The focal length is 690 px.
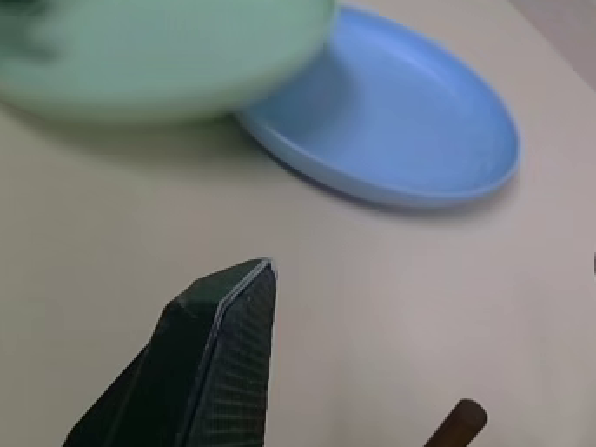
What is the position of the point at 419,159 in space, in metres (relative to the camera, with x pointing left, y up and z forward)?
(-0.068, 0.036, 0.379)

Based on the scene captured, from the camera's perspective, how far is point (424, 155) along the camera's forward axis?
38.3 centimetres

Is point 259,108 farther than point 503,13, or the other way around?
point 503,13

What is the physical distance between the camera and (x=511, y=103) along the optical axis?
0.485 m

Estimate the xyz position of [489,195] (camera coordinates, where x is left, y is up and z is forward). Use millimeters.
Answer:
(-109, 16, 383)

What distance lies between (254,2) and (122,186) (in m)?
0.158

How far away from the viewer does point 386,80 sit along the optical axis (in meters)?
0.437

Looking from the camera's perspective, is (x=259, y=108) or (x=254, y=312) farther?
(x=259, y=108)

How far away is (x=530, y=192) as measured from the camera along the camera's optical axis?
0.401 meters

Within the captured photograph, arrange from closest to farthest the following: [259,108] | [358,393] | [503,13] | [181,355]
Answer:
[181,355], [358,393], [259,108], [503,13]

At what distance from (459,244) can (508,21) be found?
14.04 inches

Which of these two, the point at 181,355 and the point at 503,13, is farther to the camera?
the point at 503,13

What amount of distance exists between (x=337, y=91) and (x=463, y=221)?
111 mm

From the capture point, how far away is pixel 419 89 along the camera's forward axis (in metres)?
0.441

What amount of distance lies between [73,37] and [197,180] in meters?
0.101

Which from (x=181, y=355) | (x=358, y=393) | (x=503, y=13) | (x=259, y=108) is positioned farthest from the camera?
(x=503, y=13)

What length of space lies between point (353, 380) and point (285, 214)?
0.298 feet

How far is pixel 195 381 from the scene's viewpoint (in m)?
0.068

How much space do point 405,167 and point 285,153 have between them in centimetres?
7.2

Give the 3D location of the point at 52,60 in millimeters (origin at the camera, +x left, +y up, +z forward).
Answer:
(111, 75, 329)

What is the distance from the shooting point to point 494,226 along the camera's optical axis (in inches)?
14.26

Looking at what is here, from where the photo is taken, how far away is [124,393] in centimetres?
6.9

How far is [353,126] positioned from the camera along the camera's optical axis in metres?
0.384
